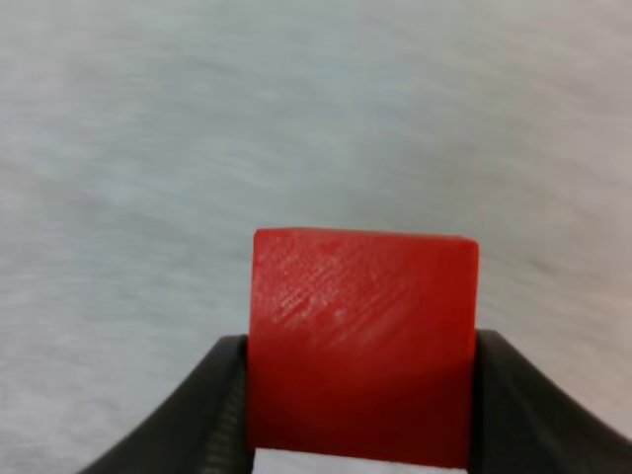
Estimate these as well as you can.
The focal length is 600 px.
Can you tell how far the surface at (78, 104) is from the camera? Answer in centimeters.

39.8 centimeters

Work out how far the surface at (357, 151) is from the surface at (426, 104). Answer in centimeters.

5.4 centimeters

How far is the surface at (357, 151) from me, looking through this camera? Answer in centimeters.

38.6 centimeters

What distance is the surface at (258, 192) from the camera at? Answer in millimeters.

384 millimeters

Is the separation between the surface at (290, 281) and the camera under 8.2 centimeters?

No

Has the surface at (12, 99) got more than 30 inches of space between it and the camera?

No

